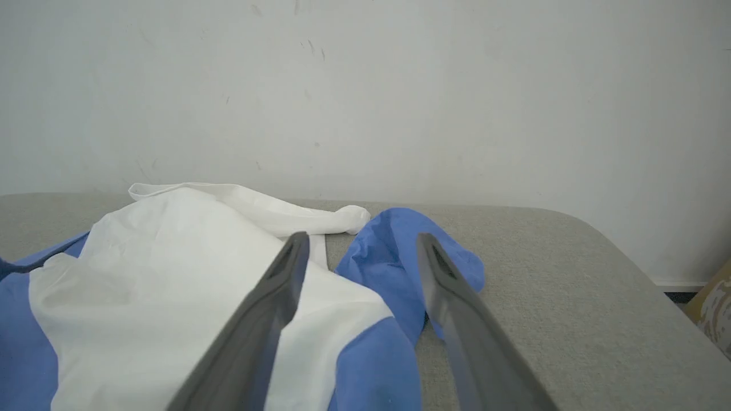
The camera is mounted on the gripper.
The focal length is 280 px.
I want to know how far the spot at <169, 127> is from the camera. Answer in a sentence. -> Its depth is about 534 millimetres.
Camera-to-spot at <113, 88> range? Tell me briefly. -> 499 millimetres, roughly.
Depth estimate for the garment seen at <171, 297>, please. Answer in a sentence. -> It's roughly 250 millimetres from the lens.
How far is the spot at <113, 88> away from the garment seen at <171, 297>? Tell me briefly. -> Somewhere around 480 millimetres.
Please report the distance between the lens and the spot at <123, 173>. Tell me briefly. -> Roughly 604 millimetres.
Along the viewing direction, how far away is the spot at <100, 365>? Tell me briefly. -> About 196 millimetres.
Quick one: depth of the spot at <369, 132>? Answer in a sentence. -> It's roughly 508 millimetres from the lens.
